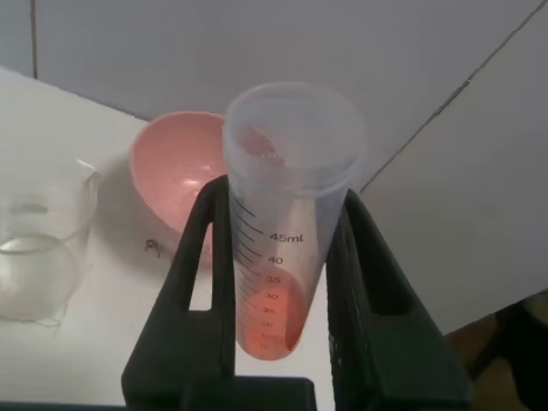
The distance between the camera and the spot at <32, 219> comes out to 30 cm.
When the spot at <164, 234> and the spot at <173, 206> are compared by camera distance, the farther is the spot at <173, 206>.
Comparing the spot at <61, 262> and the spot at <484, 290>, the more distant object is the spot at <484, 290>.
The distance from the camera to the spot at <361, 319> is 8 cm.
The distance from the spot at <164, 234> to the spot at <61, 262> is 7 cm.
